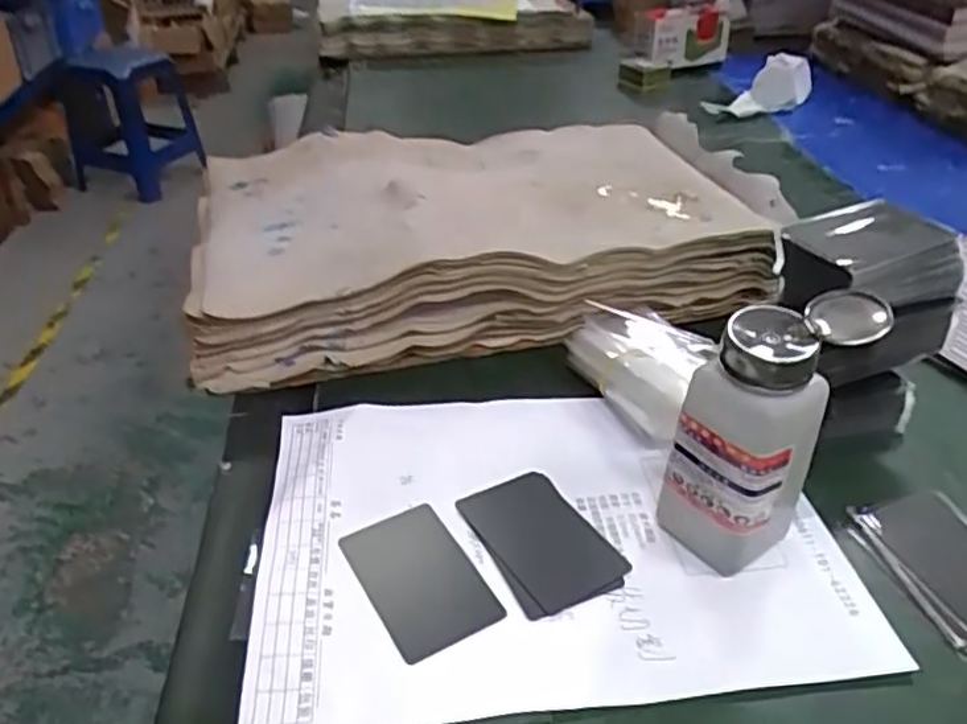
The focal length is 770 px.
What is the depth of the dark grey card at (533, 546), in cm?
40.7
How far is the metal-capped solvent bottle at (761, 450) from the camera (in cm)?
37.1
